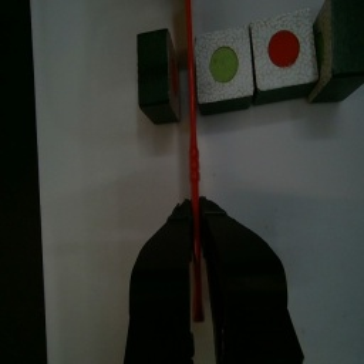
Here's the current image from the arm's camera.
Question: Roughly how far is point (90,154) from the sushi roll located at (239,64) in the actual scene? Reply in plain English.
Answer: approx 12.6 cm

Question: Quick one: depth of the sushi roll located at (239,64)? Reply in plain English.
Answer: The depth is 13.8 cm.

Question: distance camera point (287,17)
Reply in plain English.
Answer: Approximately 13.4 cm.

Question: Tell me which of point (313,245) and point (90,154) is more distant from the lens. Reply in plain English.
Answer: That would be point (90,154).

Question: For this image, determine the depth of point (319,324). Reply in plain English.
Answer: I'd say 14.6 cm.

